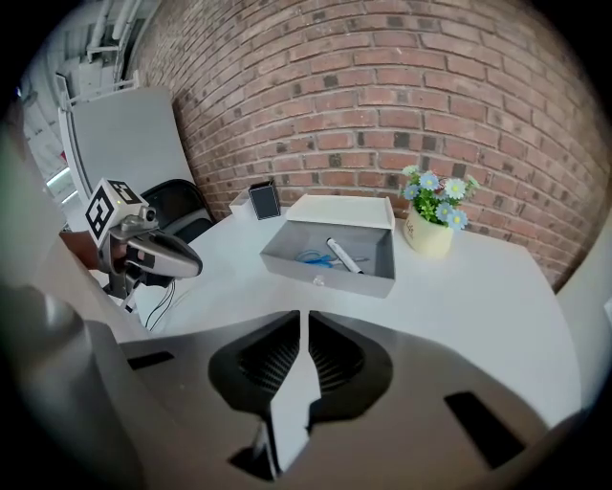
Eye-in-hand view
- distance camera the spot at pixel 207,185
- Its depth is about 73.9 centimetres.
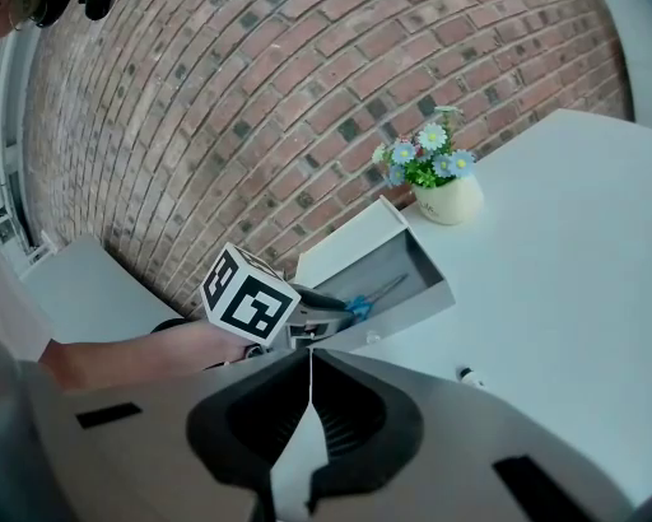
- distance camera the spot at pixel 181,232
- Its depth is about 55.4 centimetres.
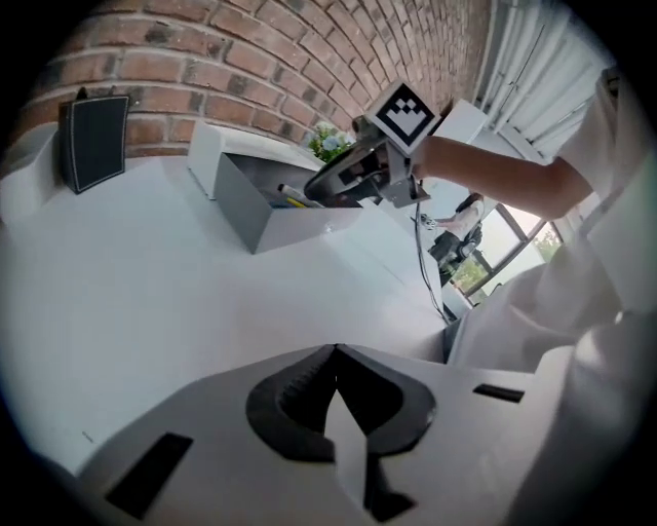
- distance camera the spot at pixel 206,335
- Its depth is about 8.5 centimetres.
